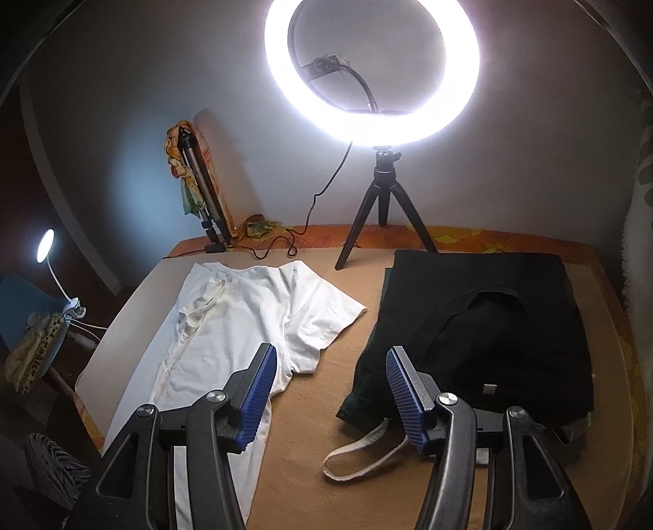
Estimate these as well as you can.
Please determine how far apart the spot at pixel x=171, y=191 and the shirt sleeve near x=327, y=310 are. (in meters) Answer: About 0.616 meters.
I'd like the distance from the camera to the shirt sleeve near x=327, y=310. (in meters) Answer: The shirt sleeve near x=327, y=310 sits about 0.346 meters away.
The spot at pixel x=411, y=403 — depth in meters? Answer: It's roughly 0.078 meters from the lens.
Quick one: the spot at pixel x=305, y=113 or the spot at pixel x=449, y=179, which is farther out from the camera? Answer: The spot at pixel x=449, y=179.
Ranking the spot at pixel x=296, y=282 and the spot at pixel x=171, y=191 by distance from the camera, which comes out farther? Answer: The more distant is the spot at pixel x=171, y=191.
